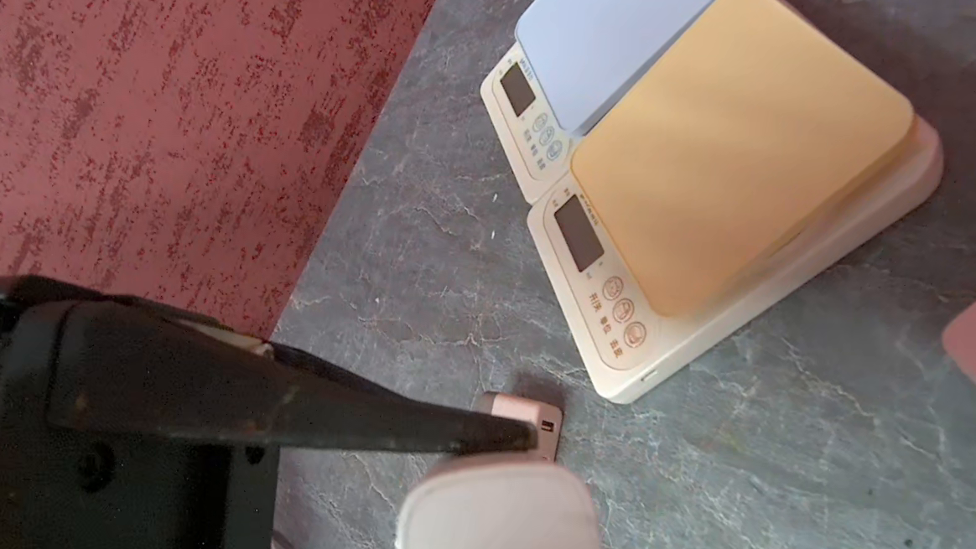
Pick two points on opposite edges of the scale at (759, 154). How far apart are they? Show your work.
Real span: about 13.4 cm
Edge pixels: (640, 78), (788, 293)
Apparent span = sqrt((788 - 640)^2 + (293 - 78)^2) = 261 px
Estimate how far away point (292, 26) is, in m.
0.560
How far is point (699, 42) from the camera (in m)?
0.291
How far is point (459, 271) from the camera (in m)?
0.428
